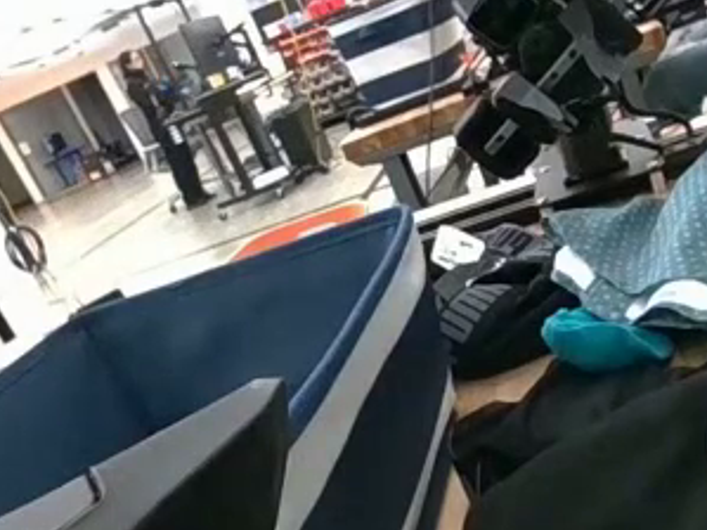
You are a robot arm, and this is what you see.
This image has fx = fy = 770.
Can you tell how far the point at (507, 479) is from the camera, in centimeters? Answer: It's roughly 32.8 cm from the lens.
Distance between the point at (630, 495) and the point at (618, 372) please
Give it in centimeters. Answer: It's about 13.1 cm.
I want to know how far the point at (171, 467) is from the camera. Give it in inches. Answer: About 3.1 in from the camera.
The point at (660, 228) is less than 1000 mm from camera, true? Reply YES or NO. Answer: YES
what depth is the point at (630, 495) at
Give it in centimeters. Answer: 27.8 cm or so.
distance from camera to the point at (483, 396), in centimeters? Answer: Estimated at 49.0 cm.
